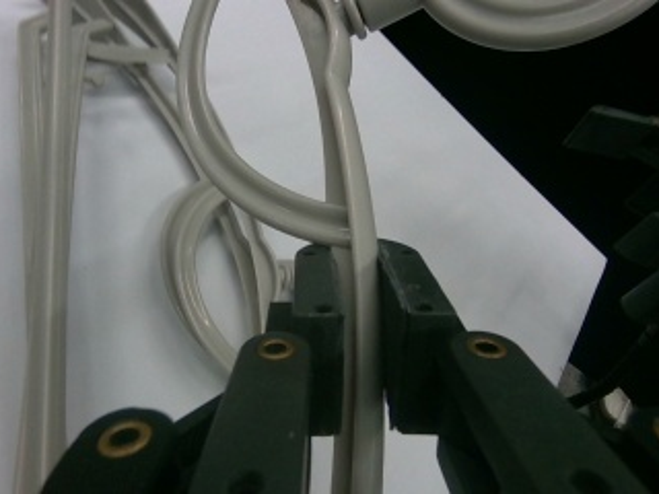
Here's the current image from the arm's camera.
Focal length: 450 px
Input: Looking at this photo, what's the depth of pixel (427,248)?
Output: around 345 mm
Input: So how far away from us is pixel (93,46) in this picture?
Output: around 258 mm
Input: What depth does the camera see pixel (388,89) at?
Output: around 460 mm
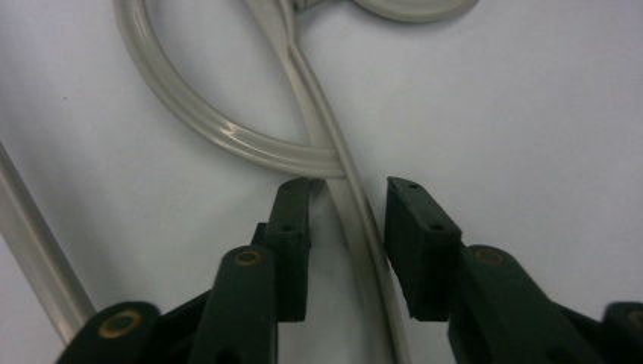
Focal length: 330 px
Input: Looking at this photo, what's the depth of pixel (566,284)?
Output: around 113 mm
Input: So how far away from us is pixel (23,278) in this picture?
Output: around 110 mm
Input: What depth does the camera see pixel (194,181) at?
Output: around 114 mm
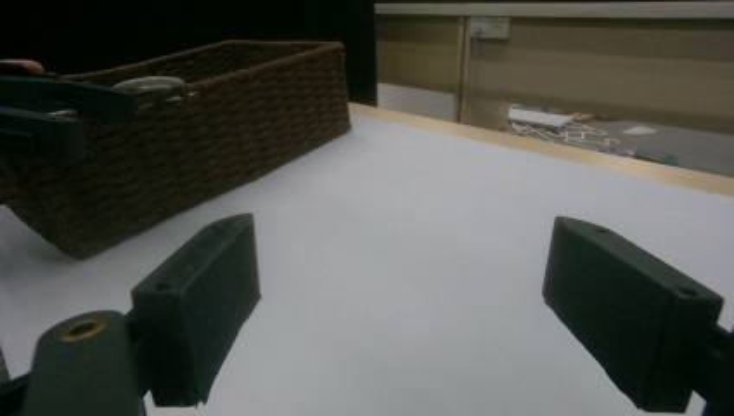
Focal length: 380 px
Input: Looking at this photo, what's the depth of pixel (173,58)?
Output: around 556 mm
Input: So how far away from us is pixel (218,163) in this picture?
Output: around 408 mm
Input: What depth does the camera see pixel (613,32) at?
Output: around 1248 mm
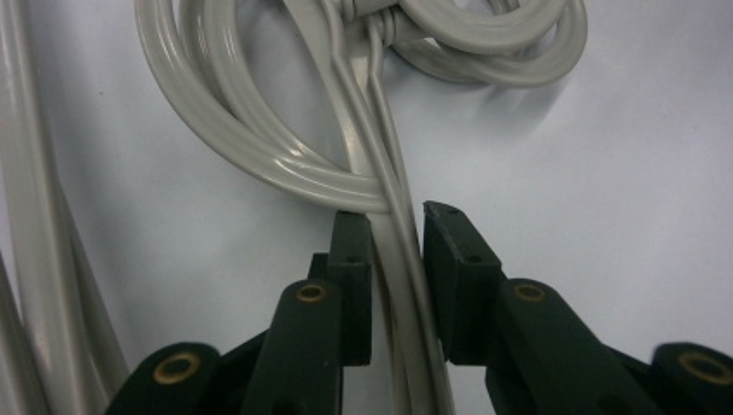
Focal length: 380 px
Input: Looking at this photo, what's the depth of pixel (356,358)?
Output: around 74 mm
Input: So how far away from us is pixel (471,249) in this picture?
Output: around 79 mm
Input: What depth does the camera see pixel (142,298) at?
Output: around 118 mm
